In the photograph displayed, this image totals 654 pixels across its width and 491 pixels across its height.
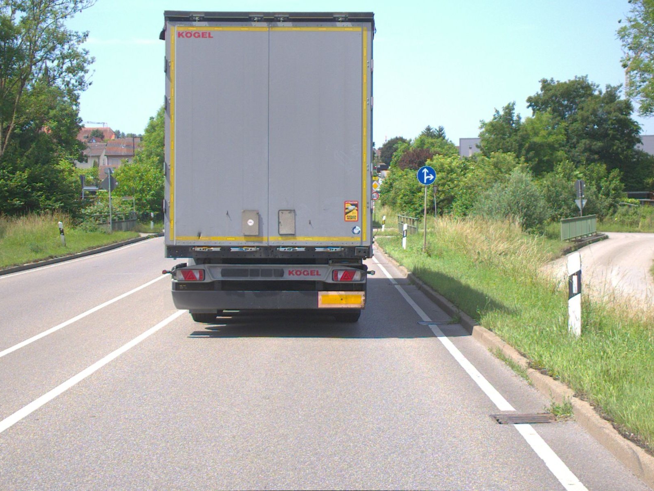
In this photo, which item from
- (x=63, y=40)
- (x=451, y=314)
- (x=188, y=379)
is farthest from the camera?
(x=63, y=40)

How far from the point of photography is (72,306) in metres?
23.5

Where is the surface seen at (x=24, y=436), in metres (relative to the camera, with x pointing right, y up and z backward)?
(-2.11, -1.32, -9.75)

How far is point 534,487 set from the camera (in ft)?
26.4

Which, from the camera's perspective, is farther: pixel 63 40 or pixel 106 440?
pixel 63 40

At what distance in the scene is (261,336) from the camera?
18.0 meters

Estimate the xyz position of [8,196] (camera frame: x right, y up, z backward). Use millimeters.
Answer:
(-14264, 2174, -62675)

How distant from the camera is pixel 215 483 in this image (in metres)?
8.02

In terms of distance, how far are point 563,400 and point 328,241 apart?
6002 millimetres

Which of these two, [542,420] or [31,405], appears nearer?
[542,420]

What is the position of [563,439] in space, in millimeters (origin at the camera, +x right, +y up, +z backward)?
(1628, -1325, -9644)

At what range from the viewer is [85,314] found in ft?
71.2

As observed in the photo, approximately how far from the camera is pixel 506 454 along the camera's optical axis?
29.7ft

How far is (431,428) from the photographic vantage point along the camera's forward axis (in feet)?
33.5

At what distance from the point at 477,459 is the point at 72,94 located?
206 ft

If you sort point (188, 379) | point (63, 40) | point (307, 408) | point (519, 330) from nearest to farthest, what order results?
point (307, 408), point (188, 379), point (519, 330), point (63, 40)

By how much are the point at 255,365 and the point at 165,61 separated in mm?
4143

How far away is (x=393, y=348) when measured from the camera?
1650 centimetres

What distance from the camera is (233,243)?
1657 centimetres

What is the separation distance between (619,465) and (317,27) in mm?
8919

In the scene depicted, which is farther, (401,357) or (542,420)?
(401,357)

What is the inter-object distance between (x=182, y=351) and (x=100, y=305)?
774cm

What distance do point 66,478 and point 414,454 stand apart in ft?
7.55
